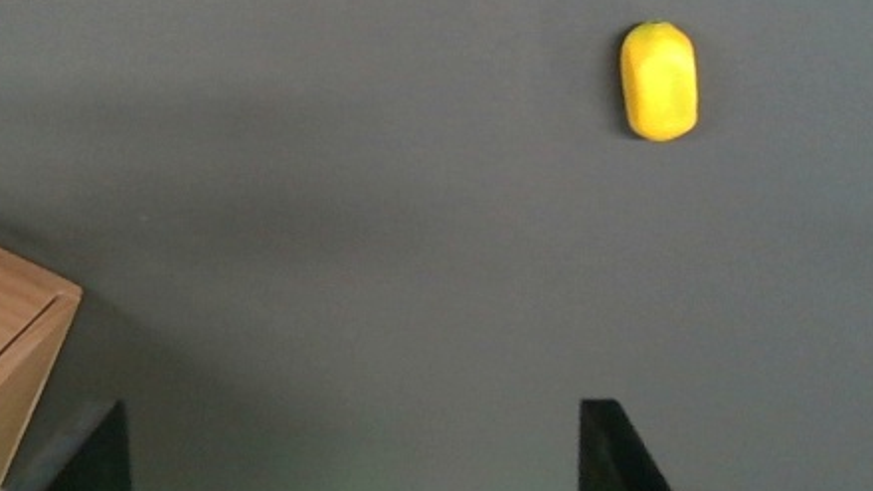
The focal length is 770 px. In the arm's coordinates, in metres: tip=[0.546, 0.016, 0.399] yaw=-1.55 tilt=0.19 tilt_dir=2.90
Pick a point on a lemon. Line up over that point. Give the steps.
Lemon: at (661, 80)
Going straight down, the gripper lands at: (408, 50)
Error right in the image ≈ 0.164 m
Error up in the image ≈ -0.012 m
Image right, in the arm's axes = (cos(yaw), sin(yaw)) = (cos(-1.55), sin(-1.55)) = (0.021, -1.000)
Image up, in the arm's axes = (-sin(yaw), cos(yaw)) = (1.000, 0.021)
Move = error right * image right + error up * image up = 0.164 * (0.021, -1.000) + (-0.012) * (1.000, 0.021) = (-0.009, -0.164) m
Target = tip + move = (0.546, 0.016) + (-0.009, -0.164) = (0.537, -0.148) m
Distance to move = sqrt((-0.009)^2 + (-0.164)^2) = 0.164 m
Lined up already (within 0.02 m)? 0.164 >= 0.02, so no
